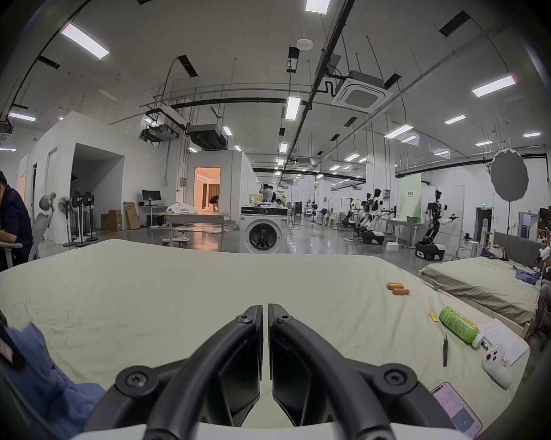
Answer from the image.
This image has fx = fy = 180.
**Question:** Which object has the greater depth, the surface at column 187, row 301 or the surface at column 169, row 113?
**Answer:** surface at column 169, row 113

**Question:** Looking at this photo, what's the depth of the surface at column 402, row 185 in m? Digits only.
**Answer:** 4.83

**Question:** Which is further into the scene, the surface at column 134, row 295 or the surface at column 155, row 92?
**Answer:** surface at column 155, row 92

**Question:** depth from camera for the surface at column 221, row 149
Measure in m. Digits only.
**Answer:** 6.88

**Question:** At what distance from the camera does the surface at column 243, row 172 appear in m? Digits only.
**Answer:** 7.34

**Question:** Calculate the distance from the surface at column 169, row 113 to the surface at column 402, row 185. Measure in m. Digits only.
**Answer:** 7.33

